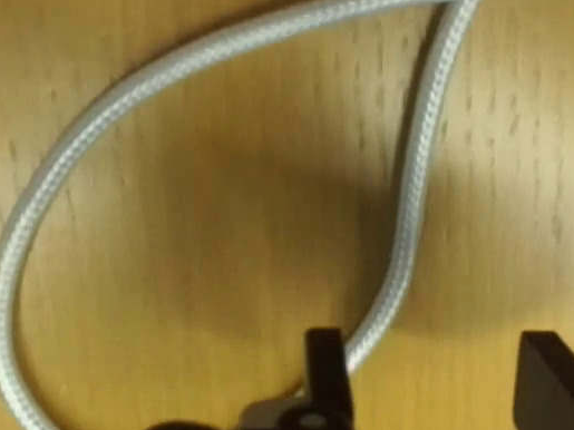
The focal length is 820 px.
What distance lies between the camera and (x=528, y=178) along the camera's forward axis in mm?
191

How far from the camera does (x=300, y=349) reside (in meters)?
0.198

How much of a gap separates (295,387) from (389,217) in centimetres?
4.8

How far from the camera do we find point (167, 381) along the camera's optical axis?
19.6cm

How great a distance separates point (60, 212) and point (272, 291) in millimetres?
51

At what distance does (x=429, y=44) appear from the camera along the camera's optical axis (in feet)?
0.588

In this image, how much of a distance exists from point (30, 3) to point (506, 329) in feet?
0.433

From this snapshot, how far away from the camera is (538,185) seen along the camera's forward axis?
0.191m

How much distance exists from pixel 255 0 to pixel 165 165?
40 mm

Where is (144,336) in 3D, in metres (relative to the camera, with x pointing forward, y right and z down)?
(0.193, -0.034, 0.029)

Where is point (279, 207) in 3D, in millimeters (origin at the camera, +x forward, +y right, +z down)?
(186, -2, -2)

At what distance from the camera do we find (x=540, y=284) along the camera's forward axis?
0.199 metres

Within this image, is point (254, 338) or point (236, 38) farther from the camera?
point (254, 338)

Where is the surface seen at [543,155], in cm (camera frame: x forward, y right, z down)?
(18.9, 5.9, -1.4)

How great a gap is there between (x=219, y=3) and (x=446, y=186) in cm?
6.5

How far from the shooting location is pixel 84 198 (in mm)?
181

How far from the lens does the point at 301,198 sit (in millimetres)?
186

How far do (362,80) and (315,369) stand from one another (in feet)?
0.220

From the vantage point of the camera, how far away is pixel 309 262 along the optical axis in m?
0.191

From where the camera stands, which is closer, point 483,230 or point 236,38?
point 236,38
